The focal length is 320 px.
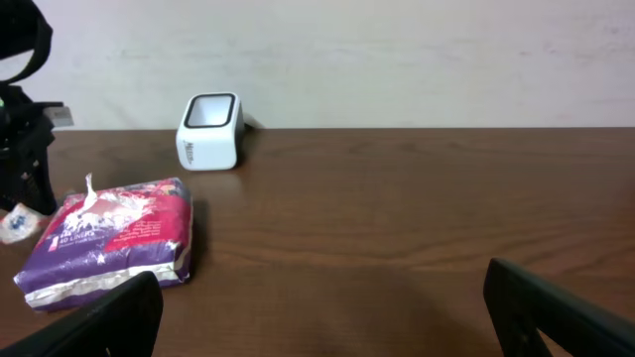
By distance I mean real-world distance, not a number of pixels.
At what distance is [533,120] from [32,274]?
709mm

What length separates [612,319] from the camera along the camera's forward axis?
0.201 feet

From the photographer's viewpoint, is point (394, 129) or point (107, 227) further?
point (394, 129)

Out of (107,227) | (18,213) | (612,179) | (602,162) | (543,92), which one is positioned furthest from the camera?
(543,92)

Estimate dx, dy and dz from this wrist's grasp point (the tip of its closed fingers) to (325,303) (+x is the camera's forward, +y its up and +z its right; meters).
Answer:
(0.188, -0.077, 0.010)

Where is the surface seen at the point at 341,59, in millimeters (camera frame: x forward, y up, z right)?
(544, 198, 46)

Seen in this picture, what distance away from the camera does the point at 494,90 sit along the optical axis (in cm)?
54.2

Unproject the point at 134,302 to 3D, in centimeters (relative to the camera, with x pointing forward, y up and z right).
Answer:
(8.1, -3.2, -4.6)

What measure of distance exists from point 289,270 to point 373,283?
0.082 m

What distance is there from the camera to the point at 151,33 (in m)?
0.554

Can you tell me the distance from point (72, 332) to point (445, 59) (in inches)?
22.67

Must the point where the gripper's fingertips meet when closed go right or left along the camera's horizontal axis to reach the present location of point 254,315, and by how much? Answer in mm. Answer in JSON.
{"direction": "left", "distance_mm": 52}

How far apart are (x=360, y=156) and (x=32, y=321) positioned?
428mm

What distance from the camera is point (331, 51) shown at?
538 millimetres

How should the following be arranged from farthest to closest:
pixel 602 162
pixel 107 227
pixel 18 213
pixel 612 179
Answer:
pixel 602 162 > pixel 612 179 > pixel 18 213 > pixel 107 227

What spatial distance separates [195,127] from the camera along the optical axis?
18.65 inches

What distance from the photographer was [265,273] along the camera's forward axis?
316 mm

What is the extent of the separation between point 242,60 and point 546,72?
1.659 ft

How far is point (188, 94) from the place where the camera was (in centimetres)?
60.9

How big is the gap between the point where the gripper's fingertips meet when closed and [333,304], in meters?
0.203

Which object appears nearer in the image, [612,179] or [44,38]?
[44,38]

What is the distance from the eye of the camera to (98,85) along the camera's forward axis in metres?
0.617

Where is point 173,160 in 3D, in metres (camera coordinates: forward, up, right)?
(0.530, 0.028, -0.234)

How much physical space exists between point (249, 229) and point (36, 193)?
0.221 m

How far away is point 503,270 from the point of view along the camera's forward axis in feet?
0.288

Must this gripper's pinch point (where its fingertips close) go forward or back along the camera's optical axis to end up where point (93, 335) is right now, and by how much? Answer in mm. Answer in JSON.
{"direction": "back", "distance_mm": 29}

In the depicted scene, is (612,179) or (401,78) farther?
(401,78)
